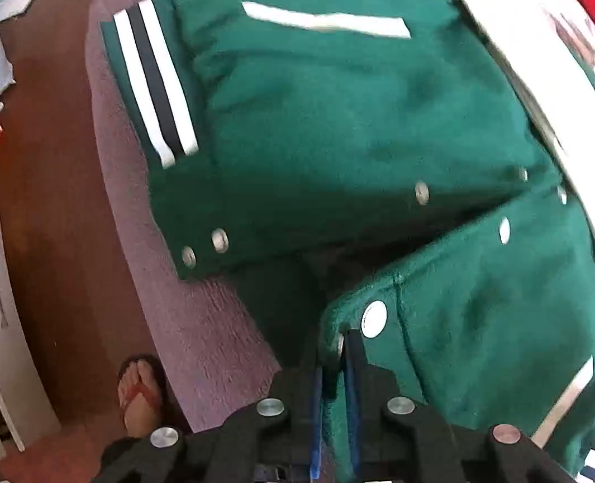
**Question:** Would you say point (350, 185) is behind point (430, 52), depth-wise, from the camera's view?
**Answer:** nope

**Question:** Would you say point (522, 92) is behind point (98, 263), depth-wise, from the camera's view?
**Answer:** nope

**Question:** Would you say point (533, 209) is behind point (460, 30), depth-wise, from the camera's view?
**Answer:** nope

**Question:** From this vantage point, how far off is point (457, 445)? Reply in plain English.
**Answer:** That's 59 mm.

